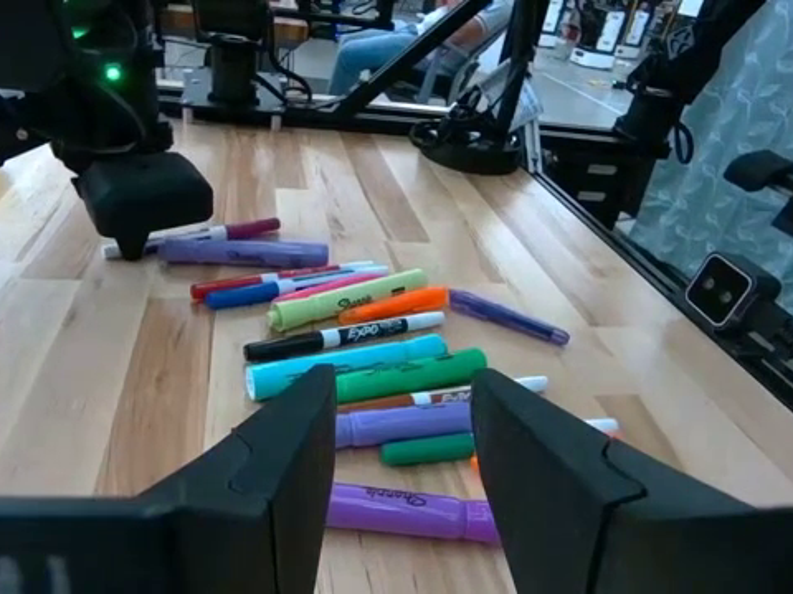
Of the orange marker at pixel (x=425, y=299) or the yellow-green marker at pixel (x=298, y=312), which would a right-moving sweep hit last?
the orange marker
If the gripper were directly over the yellow-green marker at pixel (x=298, y=312) but should be over the orange marker at pixel (x=425, y=299), which way should it shift to correct the error, left or right?
right
To get the orange marker at pixel (x=425, y=299) sharp after focusing on the purple marker at pixel (x=367, y=509), would the focus have to move closer in?
no
Flicking between left and right images of a stereo camera here, which would appear to jump more: the orange marker at pixel (x=425, y=299) or the purple marker at pixel (x=367, y=509)?
the purple marker
